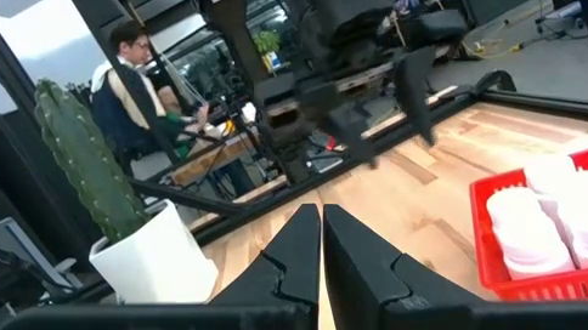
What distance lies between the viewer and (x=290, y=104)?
1.079 feet

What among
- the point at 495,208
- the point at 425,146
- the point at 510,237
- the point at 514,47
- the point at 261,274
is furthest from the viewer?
the point at 514,47

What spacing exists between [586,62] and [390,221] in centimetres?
317.6

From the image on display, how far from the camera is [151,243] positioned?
52.6cm

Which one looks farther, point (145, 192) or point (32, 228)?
point (32, 228)

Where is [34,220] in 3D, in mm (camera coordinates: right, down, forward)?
(-2178, 464, 3286)

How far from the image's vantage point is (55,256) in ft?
10.470

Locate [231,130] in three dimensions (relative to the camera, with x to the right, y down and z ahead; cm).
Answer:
(-29.7, -16.5, 187.0)

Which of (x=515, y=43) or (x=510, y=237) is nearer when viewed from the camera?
(x=510, y=237)

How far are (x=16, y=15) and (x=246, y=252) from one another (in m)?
3.683

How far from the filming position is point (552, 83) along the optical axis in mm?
2827

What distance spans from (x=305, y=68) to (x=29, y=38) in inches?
150.58

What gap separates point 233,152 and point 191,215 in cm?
91.2

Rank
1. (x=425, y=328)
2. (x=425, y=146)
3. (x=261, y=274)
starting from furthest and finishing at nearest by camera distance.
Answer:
1. (x=425, y=146)
2. (x=261, y=274)
3. (x=425, y=328)

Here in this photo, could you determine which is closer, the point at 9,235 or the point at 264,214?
the point at 264,214

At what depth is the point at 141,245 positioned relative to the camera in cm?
51.8

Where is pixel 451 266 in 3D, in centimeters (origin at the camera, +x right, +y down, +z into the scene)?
(15.3, 9.8, 38.6)

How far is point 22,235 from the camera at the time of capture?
222.9cm

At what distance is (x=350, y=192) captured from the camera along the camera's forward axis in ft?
2.172

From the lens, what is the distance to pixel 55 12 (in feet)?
10.570

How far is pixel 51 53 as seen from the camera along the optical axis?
3.303m

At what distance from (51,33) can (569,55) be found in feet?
14.000

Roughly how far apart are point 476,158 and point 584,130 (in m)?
0.128
